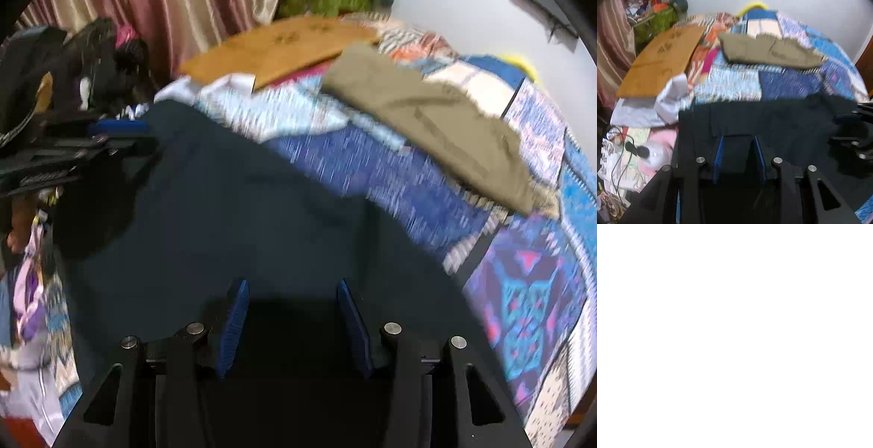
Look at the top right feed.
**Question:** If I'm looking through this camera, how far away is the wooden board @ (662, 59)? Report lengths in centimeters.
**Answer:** 36.4 cm

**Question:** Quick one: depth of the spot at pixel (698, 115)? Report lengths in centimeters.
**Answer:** 14.4 cm

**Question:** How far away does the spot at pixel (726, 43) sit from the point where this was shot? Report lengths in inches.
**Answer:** 11.7 in

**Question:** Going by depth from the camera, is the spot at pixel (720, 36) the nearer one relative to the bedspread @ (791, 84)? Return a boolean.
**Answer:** false

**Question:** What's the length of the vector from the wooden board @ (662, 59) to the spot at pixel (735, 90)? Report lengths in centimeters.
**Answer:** 37.2 cm

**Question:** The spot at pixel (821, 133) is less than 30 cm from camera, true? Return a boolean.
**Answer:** true

